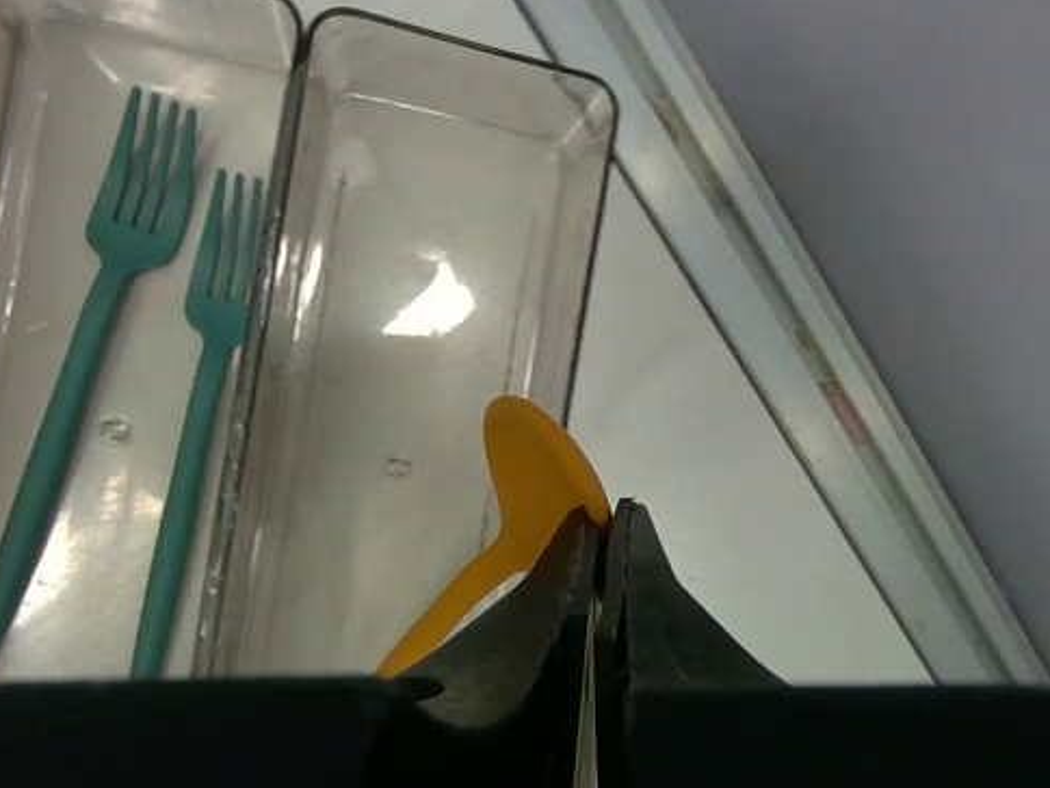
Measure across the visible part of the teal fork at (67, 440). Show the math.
Actual span ≈ 16.0 cm
Edges: (1, 645), (176, 103)
Span in pixels = √((176 - 1)² + (645 - 103)²) = 570 px
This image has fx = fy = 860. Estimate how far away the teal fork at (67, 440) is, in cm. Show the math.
Depth = focal length · actual span / span in pixels = 860 · 16.0 / 570 = 24.1 cm
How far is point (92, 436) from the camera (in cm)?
24.2
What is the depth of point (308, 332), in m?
0.259
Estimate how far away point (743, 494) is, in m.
0.309
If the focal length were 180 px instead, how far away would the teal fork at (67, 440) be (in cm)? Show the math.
Depth = focal length · actual span / span in pixels = 180 · 16.0 / 570 = 5.1 cm
